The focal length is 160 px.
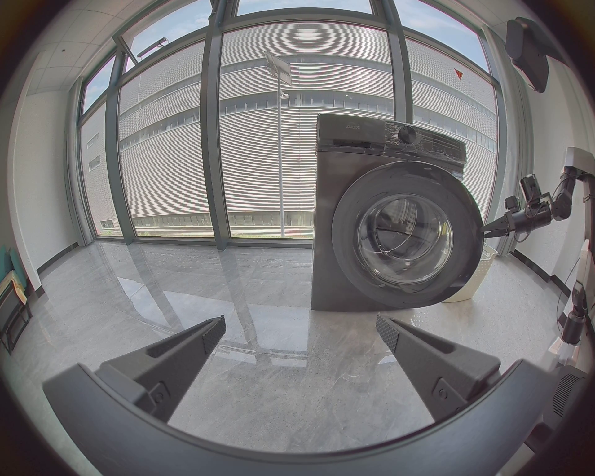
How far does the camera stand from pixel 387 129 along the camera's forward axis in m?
0.406

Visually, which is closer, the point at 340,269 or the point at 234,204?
the point at 340,269

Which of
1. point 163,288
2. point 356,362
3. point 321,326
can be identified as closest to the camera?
point 356,362

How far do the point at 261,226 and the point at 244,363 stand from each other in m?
1.099

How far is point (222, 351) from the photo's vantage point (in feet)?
1.809

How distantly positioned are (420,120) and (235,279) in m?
1.803

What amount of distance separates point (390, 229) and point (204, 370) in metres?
0.917

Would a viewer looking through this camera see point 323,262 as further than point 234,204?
No

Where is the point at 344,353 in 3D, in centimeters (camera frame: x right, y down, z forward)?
(19.3, 47.6, 55.5)

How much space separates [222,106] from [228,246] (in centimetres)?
122.7

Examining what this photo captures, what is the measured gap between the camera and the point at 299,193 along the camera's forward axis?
4.201 feet

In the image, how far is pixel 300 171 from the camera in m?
1.206

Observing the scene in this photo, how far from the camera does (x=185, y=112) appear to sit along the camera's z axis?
978 millimetres

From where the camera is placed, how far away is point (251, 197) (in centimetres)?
132.2

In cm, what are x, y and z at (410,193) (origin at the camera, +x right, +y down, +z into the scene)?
(39.8, -15.5, 48.4)

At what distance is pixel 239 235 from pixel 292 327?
1.053 metres

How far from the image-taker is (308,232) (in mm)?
1418

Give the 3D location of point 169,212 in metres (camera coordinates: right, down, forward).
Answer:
(-1.341, -0.257, 1.402)

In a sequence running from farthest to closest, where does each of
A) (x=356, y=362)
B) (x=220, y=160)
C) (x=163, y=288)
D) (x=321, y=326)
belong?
1. (x=220, y=160)
2. (x=163, y=288)
3. (x=321, y=326)
4. (x=356, y=362)

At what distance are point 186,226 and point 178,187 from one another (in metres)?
0.403

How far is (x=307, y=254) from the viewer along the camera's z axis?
1301mm

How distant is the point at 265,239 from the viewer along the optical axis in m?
1.458

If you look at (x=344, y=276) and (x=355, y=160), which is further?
(x=344, y=276)
